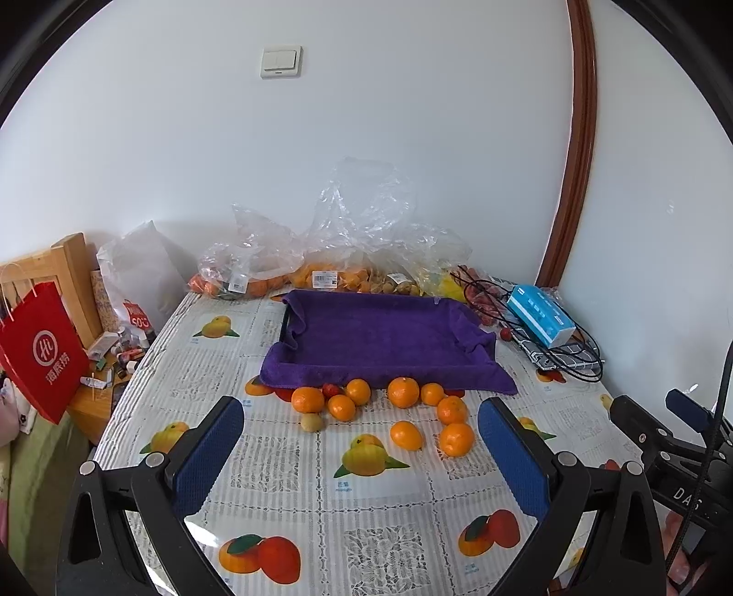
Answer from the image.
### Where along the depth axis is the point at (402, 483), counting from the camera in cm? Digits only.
27.1

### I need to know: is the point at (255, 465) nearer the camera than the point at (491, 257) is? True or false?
True

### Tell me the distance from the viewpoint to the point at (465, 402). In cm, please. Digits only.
38.7

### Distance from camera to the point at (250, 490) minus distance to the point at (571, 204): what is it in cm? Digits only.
-34.8

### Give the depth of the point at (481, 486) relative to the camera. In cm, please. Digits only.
26.8

